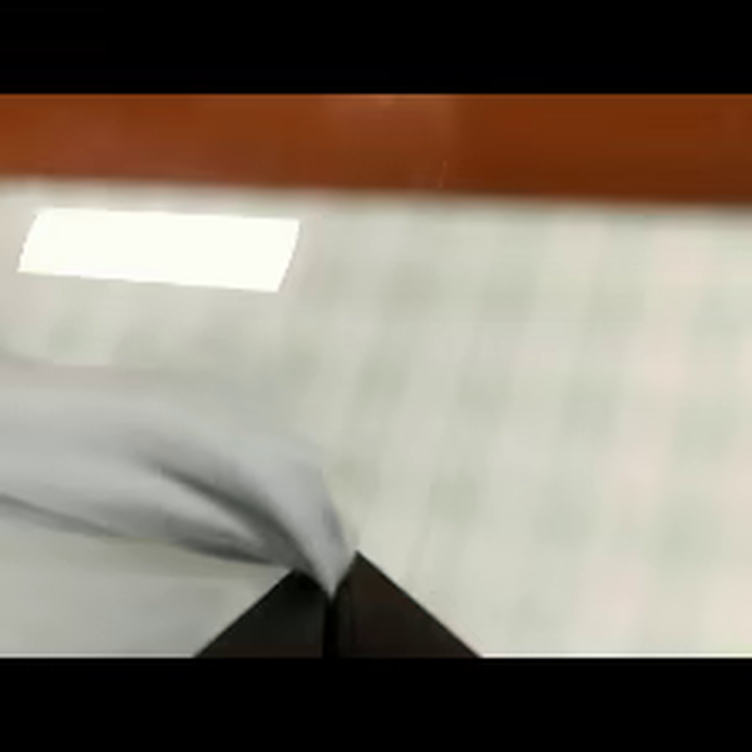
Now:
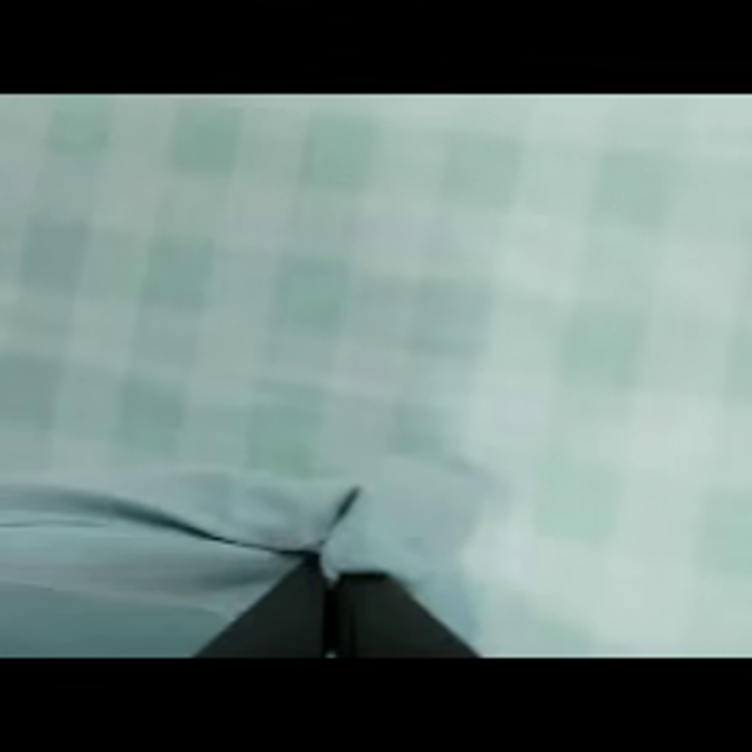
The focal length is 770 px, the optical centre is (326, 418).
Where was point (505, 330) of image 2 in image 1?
[632, 398]
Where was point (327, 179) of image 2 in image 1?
[498, 303]
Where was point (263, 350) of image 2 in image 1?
[447, 409]
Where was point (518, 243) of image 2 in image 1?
[640, 343]
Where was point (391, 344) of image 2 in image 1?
[545, 406]
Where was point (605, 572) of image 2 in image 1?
[727, 571]
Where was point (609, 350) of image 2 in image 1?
[715, 413]
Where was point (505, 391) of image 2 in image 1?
[635, 438]
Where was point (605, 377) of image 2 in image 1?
[714, 430]
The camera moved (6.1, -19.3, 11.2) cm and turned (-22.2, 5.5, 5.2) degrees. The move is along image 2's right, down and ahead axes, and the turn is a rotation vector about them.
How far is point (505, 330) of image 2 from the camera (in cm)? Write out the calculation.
Match in image 1: (632, 398)
Lens distortion: small
Corrected for the turn = (632, 398) rotated by (22.2, -5.5, -5.2) degrees = (556, 59)
Parallax in y = 59 - 330 = -271 px
Pixels from centre = 59 - 418 = -359 px
Depth = (focal length · move down - pixels from centre · move ahead) / parallax = (770 · (-19.3) - (-359) · 11.2) / (-271) = (-14861 - (-4020.8)) / (-271) = -10840.2 / (-271) = 40.0 cm
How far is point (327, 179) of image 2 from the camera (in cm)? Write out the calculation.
Match in image 1: (498, 303)
Lens distortion: small
Corrected for the turn = (498, 303) rotated by (22.2, -5.5, -5.2) degrees = (414, -48)
Parallax in y = -48 - 179 = -227 px
Pixels from centre = -48 - 418 = -466 px
Depth = (focal length · move down - pixels from centre · move ahead) / parallax = (770 · (-19.3) - (-466) · 11.2) / (-227) = (-14861 - (-5219.2)) / (-227) = -9641.8 / (-227) = 42.5 cm
